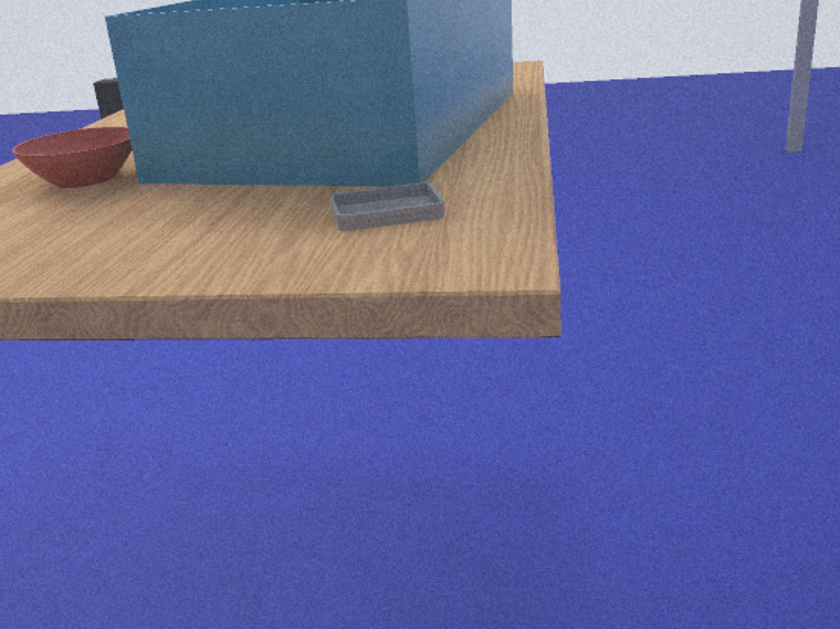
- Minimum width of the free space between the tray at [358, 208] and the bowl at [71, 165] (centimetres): 24
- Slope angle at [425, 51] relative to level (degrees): 90
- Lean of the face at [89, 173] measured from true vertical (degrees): 42
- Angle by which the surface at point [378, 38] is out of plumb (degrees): 0
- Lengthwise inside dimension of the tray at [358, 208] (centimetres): 7
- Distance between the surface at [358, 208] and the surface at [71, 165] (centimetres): 28
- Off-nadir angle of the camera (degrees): 65
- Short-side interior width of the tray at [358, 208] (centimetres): 5
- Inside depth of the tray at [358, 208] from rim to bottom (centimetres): 1
